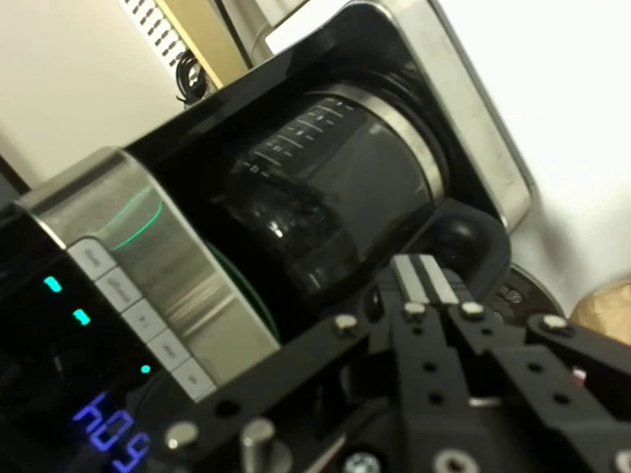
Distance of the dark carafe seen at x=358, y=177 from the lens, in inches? 10.8 in or so.
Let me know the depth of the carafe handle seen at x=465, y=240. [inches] About 11.2 in from the camera.
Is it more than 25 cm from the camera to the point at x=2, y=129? yes
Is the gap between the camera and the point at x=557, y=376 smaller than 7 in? yes
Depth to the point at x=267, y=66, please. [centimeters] About 30.1 cm from the camera.
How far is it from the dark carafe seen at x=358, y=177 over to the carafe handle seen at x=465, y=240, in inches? ~2.9 in
